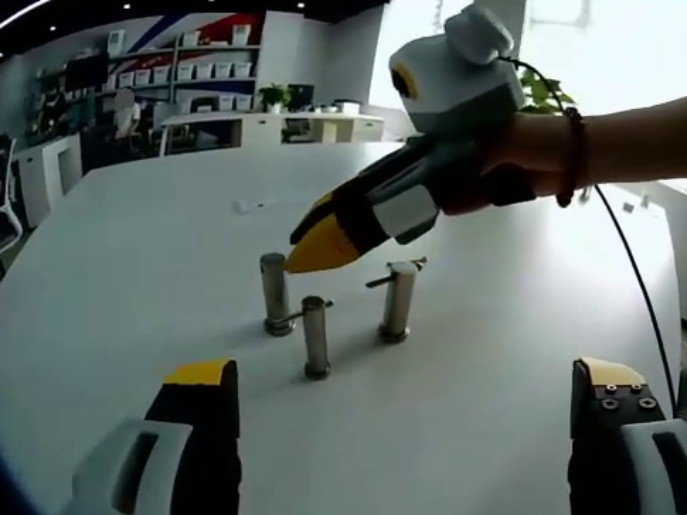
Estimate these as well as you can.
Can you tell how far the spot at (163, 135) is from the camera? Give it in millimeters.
2430 millimeters
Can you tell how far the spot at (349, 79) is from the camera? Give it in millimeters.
4410 millimeters
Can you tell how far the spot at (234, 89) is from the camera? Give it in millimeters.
4398 millimeters
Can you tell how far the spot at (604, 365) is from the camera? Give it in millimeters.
71 millimeters
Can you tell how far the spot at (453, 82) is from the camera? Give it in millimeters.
134 millimeters
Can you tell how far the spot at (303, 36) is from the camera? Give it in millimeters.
4440 millimeters
